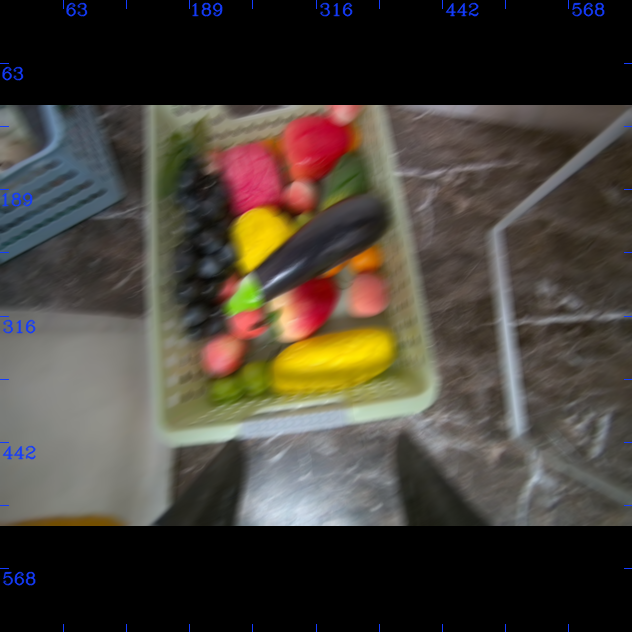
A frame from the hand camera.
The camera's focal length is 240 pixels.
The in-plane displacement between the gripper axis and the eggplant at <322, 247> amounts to 0.4 centimetres to the right and 4.7 centimetres up.
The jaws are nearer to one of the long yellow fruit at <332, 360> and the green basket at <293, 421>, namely the green basket.
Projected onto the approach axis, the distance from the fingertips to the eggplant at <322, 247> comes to 12.6 centimetres.
